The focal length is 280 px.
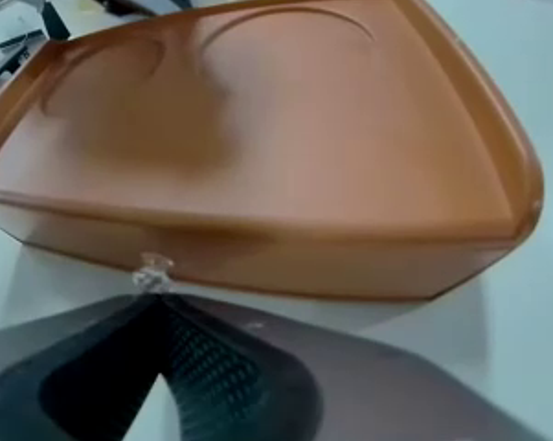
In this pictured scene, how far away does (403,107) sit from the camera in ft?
0.310

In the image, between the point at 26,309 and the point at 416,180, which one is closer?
the point at 416,180

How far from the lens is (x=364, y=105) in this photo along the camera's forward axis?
9.5cm

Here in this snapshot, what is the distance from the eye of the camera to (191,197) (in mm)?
82

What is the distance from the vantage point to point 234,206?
0.080m

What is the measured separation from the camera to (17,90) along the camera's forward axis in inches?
4.12

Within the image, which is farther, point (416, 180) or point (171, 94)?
point (171, 94)

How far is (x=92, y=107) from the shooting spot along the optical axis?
0.336ft

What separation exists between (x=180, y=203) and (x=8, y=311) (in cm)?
16.3

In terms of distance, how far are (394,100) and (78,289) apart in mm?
184

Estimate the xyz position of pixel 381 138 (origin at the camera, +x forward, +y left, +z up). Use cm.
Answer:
(8.9, -3.4, 2.4)

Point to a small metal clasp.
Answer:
(153, 276)

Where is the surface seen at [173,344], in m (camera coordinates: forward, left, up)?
(0.099, 0.035, -0.048)

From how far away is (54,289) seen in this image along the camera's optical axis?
0.136 meters

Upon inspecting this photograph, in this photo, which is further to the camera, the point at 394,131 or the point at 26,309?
the point at 26,309

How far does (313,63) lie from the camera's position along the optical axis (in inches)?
4.21

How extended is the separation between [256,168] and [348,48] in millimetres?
73

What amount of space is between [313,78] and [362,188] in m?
0.050
